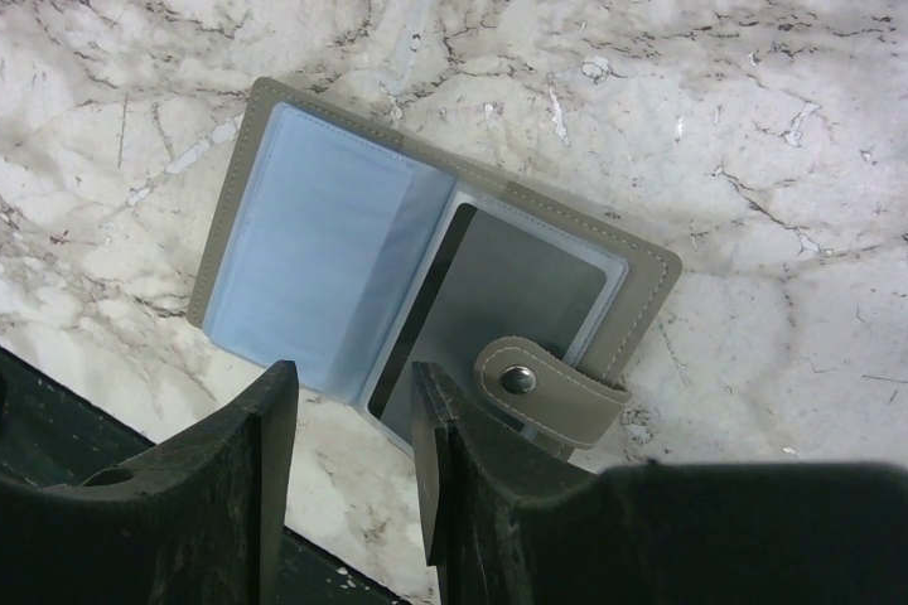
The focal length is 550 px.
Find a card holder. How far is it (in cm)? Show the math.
Position in the image: (351, 284)
Opposite edges: (214, 216), (619, 372)
Span in pixels = √((619 − 214)² + (372 − 216)²) = 434 px
Actual span ≈ 15.6 cm
Distance from the camera = focal length × actual span / span in pixels = 550 × 15.6 / 434 = 19.8 cm
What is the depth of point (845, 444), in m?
0.161
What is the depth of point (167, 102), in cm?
23.3
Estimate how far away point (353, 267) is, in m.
0.194
